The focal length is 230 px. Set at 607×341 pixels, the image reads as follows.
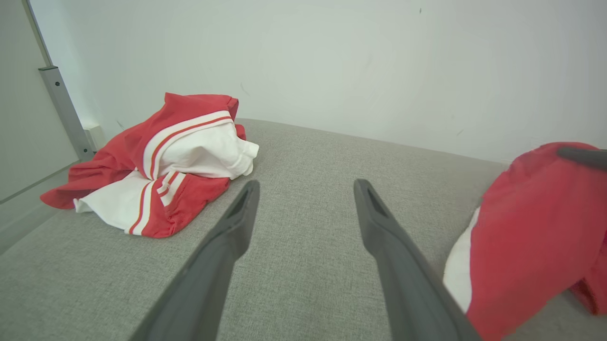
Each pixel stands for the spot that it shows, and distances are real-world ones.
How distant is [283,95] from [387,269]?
60.8 cm

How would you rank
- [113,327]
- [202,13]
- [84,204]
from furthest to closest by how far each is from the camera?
[202,13]
[84,204]
[113,327]

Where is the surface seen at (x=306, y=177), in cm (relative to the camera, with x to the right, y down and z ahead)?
(0.6, -0.4, 30.9)

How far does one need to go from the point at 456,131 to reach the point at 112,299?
715 millimetres

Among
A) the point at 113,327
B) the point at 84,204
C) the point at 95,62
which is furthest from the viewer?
the point at 95,62

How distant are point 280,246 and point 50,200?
0.273m

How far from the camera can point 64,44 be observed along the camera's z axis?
2.164ft

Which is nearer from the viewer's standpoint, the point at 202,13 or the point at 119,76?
the point at 202,13

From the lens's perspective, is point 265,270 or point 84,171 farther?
point 84,171

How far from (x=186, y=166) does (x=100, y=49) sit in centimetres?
72.4

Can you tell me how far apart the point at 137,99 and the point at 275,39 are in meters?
0.492

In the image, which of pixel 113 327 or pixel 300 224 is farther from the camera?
pixel 300 224

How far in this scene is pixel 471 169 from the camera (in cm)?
37.3

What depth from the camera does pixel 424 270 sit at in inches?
2.47

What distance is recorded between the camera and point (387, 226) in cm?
7.9

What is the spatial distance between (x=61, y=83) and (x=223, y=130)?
728 mm

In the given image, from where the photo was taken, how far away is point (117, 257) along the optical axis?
206 millimetres

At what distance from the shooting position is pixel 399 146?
0.423 metres

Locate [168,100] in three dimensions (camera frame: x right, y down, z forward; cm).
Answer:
(-14.5, -8.8, 24.6)

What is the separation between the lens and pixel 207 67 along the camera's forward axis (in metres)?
0.619

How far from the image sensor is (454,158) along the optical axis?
0.403m

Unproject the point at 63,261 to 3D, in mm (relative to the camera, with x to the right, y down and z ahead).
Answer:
(-220, 74, 200)

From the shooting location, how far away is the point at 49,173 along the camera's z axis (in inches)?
25.77
